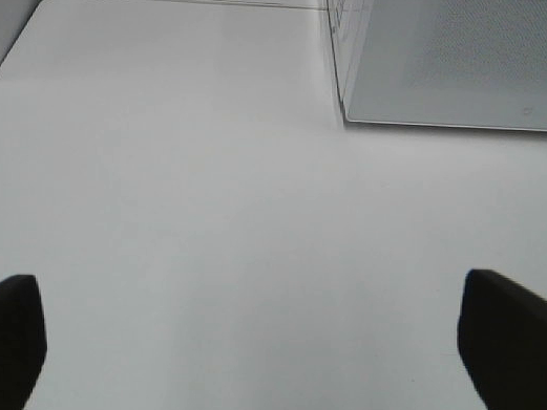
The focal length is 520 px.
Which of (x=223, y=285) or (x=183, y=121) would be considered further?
(x=183, y=121)

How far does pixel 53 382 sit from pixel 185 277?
115 mm

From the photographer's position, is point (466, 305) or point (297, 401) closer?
point (466, 305)

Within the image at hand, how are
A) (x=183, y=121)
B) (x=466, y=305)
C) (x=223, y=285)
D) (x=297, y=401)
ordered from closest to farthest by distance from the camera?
1. (x=466, y=305)
2. (x=297, y=401)
3. (x=223, y=285)
4. (x=183, y=121)

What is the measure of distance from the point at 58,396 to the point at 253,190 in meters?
0.225

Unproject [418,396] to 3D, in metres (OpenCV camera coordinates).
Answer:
(0.097, 0.129, 0.364)

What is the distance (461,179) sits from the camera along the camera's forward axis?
490 mm

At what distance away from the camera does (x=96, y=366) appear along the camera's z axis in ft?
1.188

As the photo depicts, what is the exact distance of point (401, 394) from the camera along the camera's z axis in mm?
364

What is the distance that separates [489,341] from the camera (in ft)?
0.370

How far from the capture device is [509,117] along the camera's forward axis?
1.694 feet

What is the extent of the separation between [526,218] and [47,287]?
402 mm

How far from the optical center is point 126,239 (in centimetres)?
43.0

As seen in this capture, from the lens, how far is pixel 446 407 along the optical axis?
361mm

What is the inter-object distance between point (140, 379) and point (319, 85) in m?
0.359

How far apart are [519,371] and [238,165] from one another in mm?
402

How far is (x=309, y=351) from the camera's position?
1.242 feet

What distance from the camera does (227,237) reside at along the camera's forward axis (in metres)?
0.437

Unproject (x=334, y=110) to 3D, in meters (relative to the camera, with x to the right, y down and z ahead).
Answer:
(0.064, -0.100, 0.547)

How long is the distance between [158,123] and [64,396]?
27.4cm

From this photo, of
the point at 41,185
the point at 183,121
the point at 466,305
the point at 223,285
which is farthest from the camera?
the point at 183,121

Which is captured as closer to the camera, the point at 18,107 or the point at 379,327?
the point at 379,327

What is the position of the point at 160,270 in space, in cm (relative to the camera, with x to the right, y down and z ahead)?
(-9.0, 5.2, 41.4)
